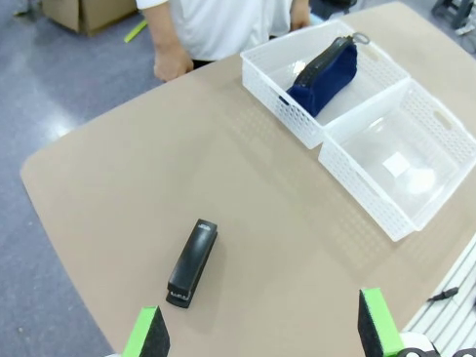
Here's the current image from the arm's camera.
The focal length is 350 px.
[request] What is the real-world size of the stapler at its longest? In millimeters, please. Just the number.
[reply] 121
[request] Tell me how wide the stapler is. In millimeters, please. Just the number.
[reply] 34
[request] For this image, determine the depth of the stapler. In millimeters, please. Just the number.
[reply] 444
